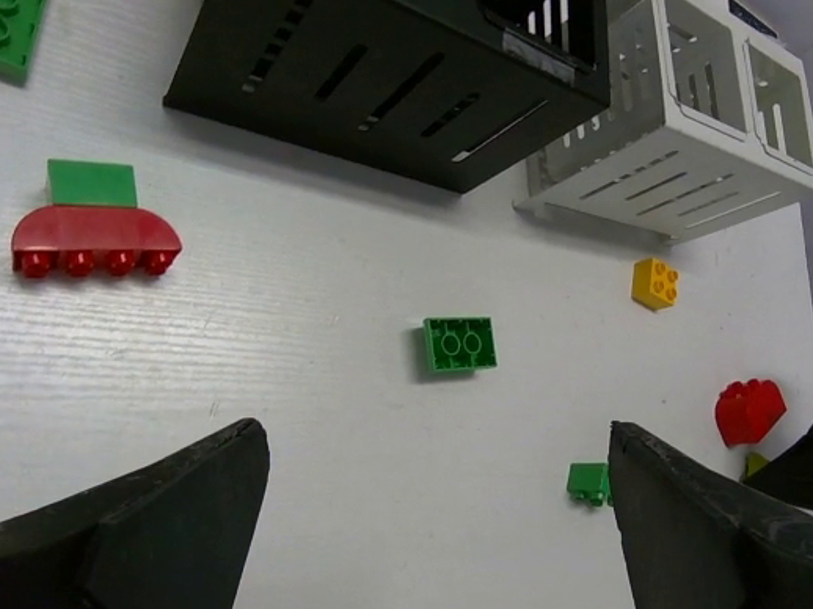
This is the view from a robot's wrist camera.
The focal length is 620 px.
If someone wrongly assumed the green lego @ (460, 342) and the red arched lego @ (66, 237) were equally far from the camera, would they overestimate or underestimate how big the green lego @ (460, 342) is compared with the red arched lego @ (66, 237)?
Underestimate
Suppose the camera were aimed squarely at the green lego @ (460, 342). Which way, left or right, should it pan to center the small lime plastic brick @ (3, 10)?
Left
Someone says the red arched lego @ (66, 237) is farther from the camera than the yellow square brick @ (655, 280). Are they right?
No
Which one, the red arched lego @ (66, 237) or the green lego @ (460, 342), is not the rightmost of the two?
The red arched lego
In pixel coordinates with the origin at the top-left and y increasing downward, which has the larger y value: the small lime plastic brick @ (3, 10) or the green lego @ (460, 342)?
The green lego
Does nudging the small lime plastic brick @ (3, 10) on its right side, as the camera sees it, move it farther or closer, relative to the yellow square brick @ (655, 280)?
Farther
